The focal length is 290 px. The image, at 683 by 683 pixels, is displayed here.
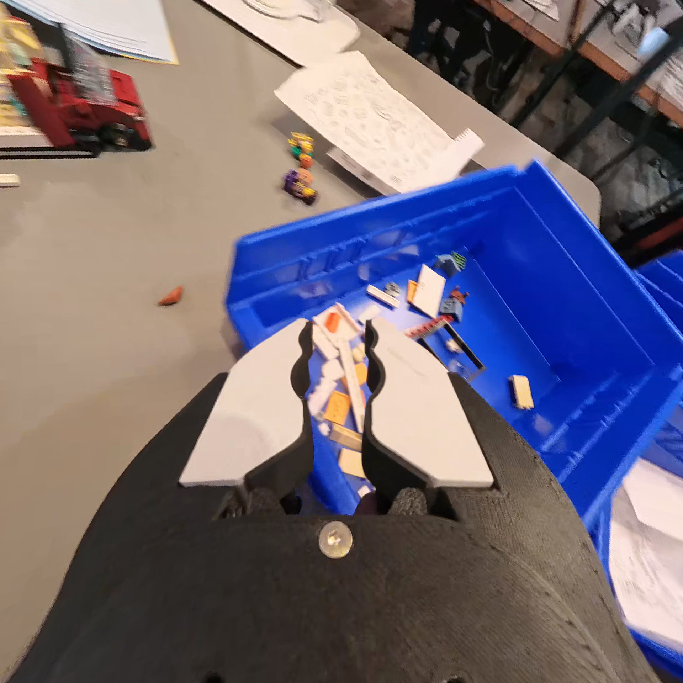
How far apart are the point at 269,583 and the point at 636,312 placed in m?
0.330

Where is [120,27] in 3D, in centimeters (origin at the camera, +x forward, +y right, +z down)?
(29.6, -22.8, -32.5)

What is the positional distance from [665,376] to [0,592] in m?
0.457

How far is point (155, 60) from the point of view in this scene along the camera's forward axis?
30.2 cm

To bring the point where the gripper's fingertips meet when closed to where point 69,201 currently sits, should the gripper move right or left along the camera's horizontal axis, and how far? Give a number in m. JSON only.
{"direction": "left", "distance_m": 0.217}

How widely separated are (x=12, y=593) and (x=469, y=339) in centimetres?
36.4

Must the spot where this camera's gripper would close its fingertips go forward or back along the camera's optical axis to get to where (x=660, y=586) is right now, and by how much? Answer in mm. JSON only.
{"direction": "forward", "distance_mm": 144}

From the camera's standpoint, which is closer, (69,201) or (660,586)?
(69,201)

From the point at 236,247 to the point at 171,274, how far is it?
0.399 feet

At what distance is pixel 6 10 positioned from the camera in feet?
0.897

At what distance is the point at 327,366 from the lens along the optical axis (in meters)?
0.234

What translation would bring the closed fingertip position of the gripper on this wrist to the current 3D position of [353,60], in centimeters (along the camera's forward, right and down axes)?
(21.0, 1.6, -33.8)

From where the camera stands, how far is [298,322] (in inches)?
4.83

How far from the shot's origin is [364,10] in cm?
216.3

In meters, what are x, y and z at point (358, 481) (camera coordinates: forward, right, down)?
(0.216, 0.013, 0.105)

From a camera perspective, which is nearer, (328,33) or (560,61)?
(328,33)

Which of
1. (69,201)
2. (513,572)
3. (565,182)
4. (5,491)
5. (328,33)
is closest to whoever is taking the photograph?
(513,572)

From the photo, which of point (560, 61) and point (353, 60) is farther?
point (560, 61)

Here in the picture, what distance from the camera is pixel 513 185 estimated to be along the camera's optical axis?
0.890 feet

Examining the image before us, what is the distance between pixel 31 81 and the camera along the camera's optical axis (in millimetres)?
194

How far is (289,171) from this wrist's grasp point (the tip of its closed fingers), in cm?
24.1

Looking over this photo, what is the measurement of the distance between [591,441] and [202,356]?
11.32 inches

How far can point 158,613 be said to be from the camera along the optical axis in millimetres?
42

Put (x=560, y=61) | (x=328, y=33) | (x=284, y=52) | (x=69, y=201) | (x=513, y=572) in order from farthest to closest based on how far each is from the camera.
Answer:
(x=560, y=61), (x=328, y=33), (x=284, y=52), (x=69, y=201), (x=513, y=572)

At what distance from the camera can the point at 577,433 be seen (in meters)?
0.214

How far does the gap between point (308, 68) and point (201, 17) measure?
0.171m

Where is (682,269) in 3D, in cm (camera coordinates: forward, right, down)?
(42.7, 50.9, -10.8)
